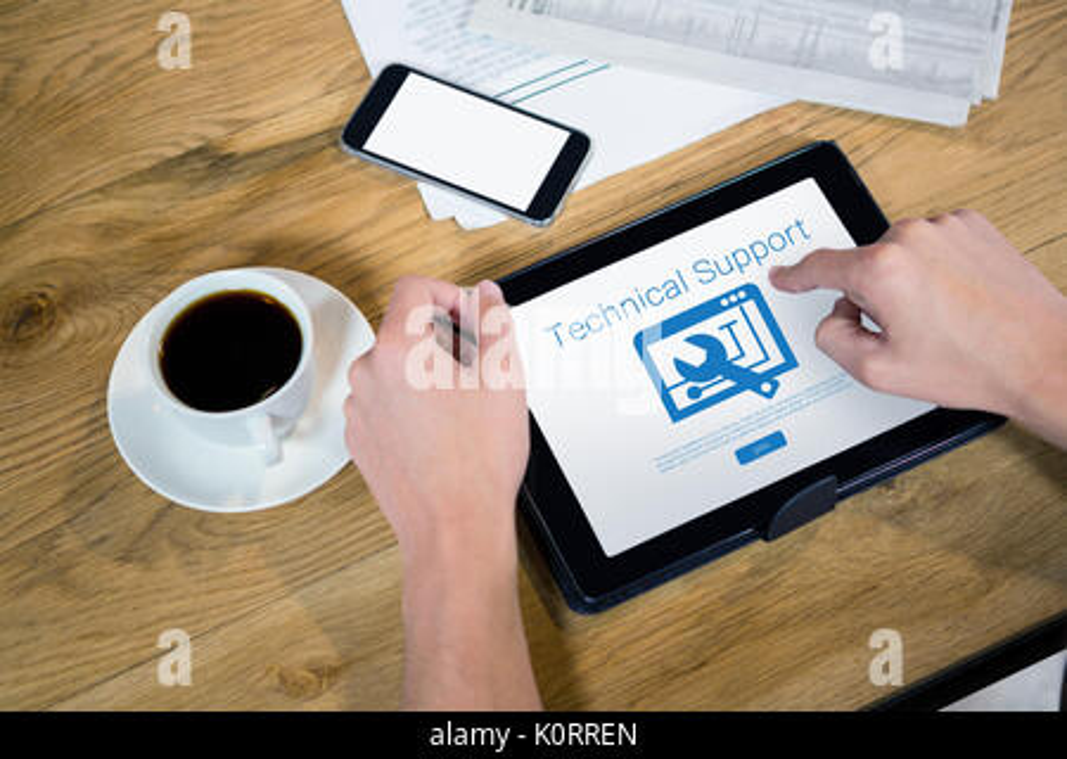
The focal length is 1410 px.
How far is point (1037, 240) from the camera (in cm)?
76.8
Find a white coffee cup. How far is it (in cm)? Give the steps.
Pixel: (254, 416)
Endpoints: (209, 273), (271, 463)
Apparent span = √((271 - 209)² + (463 - 273)²) = 200 px
Actual span ≈ 9.7 cm
Distance from the camera = focal length × actual span / apparent span = 1410 × 9.7 / 200 = 68.4 cm
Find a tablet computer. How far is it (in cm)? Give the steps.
Pixel: (700, 385)
Endpoints: (553, 570), (861, 186)
Apparent span = √((861 - 553)² + (570 - 186)²) = 492 px
Actual span ≈ 25.4 cm
Distance from the camera = focal length × actual span / apparent span = 1410 × 25.4 / 492 = 72.8 cm
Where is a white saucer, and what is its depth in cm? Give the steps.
Pixel: (240, 466)
Endpoints: (131, 468), (373, 342)
Apparent span = √((373 - 131)² + (468 - 342)²) = 273 px
Actual span ≈ 13.9 cm
Distance from the camera = focal length × actual span / apparent span = 1410 × 13.9 / 273 = 71.8 cm
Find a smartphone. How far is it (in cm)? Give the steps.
Pixel: (468, 143)
Endpoints: (359, 107), (574, 179)
Apparent span = √((574 - 359)² + (179 - 107)²) = 227 px
Actual span ≈ 12.6 cm
Distance from the camera = focal length × actual span / apparent span = 1410 × 12.6 / 227 = 78.3 cm
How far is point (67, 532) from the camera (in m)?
0.72
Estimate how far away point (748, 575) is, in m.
0.72
